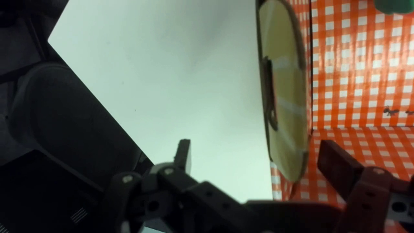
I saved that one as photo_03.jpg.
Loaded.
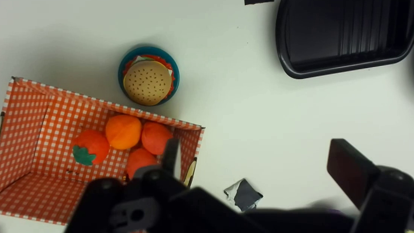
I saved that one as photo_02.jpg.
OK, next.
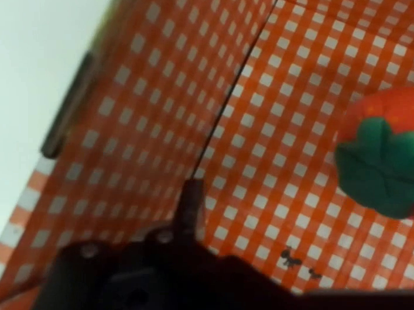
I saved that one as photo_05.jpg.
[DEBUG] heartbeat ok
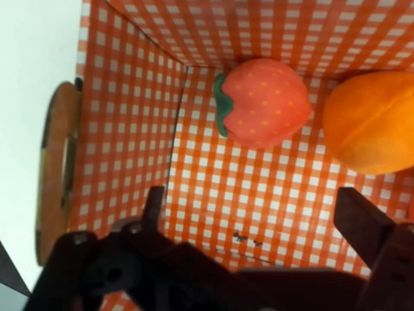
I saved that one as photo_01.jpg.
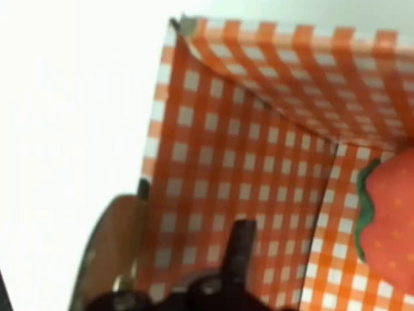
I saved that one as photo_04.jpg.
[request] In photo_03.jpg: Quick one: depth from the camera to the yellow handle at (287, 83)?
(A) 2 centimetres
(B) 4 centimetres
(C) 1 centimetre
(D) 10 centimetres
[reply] (D)
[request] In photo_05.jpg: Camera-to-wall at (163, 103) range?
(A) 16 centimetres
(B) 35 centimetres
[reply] (A)
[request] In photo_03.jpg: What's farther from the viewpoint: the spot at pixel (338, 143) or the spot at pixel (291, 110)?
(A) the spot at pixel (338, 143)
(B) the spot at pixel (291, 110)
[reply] (A)
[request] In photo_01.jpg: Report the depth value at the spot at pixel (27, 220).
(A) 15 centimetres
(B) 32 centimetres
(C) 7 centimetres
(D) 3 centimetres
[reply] (B)
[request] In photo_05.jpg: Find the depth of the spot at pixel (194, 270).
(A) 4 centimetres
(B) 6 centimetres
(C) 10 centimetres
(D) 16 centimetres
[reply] (C)
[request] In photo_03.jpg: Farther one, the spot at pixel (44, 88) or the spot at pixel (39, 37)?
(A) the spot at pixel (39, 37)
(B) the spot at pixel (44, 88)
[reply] (A)
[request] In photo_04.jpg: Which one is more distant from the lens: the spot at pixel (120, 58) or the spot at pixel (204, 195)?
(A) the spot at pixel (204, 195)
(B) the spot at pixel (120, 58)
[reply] (B)
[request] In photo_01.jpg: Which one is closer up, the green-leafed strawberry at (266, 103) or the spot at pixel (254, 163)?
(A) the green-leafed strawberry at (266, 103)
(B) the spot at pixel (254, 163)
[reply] (A)
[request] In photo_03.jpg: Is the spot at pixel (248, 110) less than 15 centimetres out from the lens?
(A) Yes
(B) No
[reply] (B)
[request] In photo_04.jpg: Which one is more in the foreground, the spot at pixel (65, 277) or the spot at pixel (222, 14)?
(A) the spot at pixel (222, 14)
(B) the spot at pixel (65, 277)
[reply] (A)
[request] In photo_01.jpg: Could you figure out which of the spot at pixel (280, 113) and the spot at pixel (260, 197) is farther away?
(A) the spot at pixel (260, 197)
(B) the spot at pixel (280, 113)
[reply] (A)
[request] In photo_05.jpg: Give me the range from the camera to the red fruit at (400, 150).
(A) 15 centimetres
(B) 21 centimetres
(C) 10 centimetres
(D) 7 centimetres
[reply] (A)
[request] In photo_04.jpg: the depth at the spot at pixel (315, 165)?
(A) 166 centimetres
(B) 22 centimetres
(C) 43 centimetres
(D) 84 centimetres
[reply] (B)
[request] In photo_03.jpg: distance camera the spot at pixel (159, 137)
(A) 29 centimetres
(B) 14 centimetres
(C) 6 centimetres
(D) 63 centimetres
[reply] (A)
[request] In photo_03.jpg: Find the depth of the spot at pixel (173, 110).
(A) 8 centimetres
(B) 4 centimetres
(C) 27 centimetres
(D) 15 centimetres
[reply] (C)
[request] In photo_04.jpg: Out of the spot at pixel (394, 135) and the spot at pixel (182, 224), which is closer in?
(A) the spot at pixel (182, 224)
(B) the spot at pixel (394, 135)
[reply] (A)
